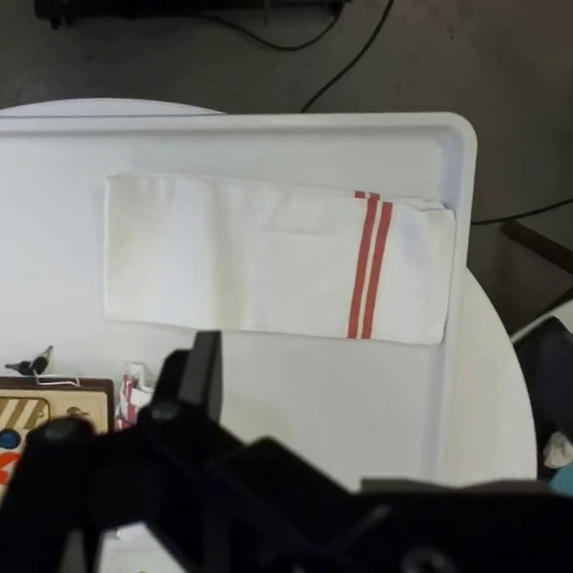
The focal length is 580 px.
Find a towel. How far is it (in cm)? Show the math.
Position in the image: (267, 259)
Opposite edges: (103, 245), (450, 270)
Size in the image = sqrt((450 - 103)^2 + (270 - 245)^2) = 348 px
Physical size ≈ 33.2 cm
Depth = focal length * physical size / size in the image = 580 * 33.2 / 348 = 55.3 cm
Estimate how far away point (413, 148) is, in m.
0.551
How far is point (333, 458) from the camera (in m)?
0.646
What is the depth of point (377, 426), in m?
0.635
